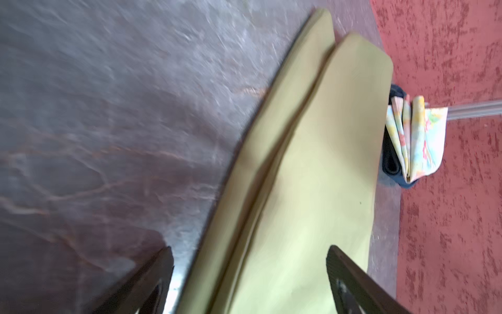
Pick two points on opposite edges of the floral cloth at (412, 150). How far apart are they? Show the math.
True size ≈ 18.7 cm
Endpoints: (410, 182), (418, 96)
Apparent size = √((418 − 410)² + (182 − 96)²) = 86 px
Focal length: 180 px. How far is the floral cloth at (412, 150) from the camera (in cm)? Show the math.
Depth = focal length × true size ÷ apparent size = 180 × 18.7 ÷ 86 = 39.1 cm
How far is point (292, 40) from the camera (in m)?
0.178
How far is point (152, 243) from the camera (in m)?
0.093
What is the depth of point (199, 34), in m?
0.112
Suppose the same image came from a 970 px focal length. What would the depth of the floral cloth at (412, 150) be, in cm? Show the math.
Depth = focal length × true size ÷ apparent size = 970 × 18.7 ÷ 86 = 210.9 cm
